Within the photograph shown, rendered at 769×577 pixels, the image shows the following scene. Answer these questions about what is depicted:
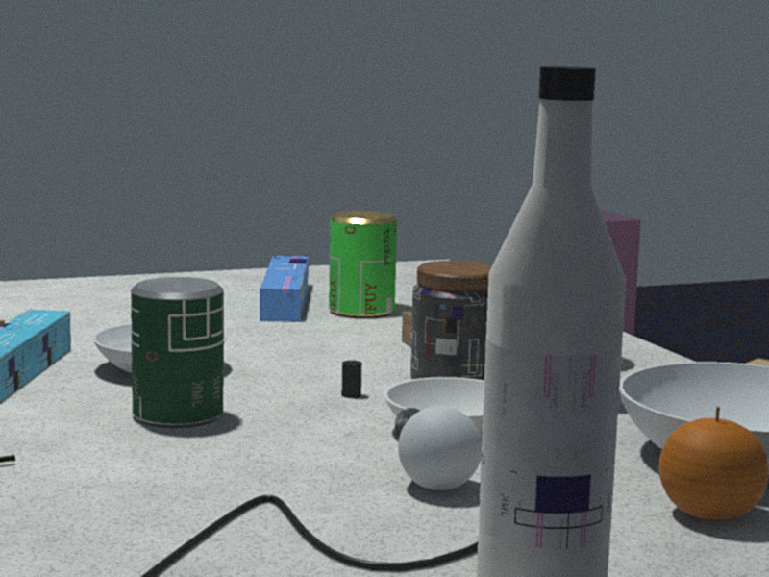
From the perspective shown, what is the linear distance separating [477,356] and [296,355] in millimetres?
211

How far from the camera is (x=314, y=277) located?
1696 mm

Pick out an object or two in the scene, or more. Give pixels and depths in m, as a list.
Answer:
- box [284,288]: 1.440 m
- can [362,263]: 1.456 m

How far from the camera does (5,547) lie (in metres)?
0.83

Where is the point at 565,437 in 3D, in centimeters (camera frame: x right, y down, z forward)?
(9.8, 8.1, 72.9)

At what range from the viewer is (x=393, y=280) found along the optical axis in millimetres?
1484

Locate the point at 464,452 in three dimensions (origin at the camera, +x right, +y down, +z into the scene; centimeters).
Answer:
(5.5, 11.2, 91.9)

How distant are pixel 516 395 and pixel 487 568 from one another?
0.353ft

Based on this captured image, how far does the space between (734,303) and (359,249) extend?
16.493 feet

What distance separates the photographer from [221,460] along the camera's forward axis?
99.7cm

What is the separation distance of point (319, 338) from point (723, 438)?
1.904 feet

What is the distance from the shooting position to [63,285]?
1610 millimetres

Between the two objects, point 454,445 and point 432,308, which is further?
point 432,308

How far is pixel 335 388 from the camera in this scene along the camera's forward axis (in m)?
1.20

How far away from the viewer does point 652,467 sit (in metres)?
1.00

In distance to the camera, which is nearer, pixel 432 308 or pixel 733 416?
pixel 733 416

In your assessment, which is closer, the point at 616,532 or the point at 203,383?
the point at 616,532

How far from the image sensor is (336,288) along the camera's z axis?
4.835 ft
